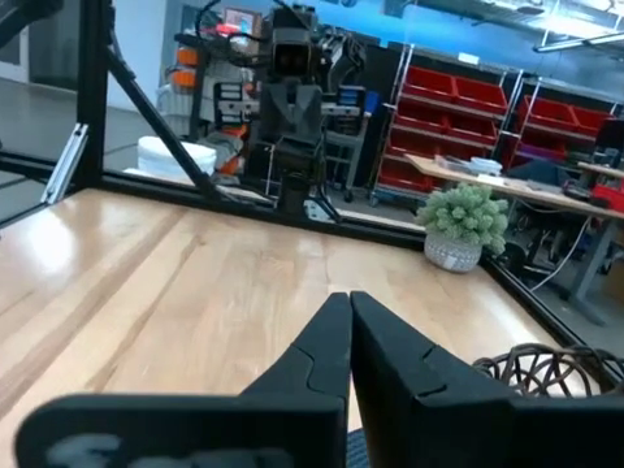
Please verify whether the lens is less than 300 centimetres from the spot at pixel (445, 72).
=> No
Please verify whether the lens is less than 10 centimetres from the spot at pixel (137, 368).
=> No
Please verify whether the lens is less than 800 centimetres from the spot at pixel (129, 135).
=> Yes
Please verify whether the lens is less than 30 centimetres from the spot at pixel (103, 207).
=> No
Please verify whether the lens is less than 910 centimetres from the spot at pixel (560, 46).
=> Yes
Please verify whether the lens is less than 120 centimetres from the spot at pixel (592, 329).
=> No
